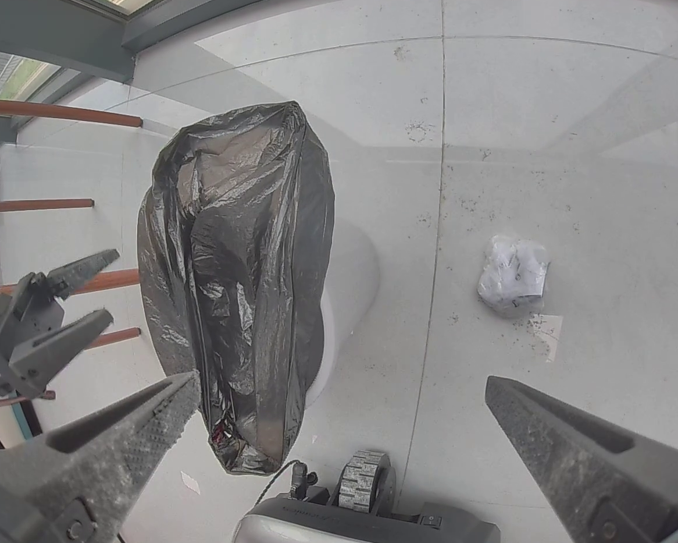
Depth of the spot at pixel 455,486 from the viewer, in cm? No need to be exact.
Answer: 49 cm.
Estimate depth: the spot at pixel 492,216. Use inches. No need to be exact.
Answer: 15 in.
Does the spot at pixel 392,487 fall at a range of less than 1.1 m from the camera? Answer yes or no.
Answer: Yes.
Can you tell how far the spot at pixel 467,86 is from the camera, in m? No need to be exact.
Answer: 0.36 m.
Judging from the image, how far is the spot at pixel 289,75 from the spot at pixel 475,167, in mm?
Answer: 350 mm.
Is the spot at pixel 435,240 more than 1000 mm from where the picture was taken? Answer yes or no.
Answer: No.
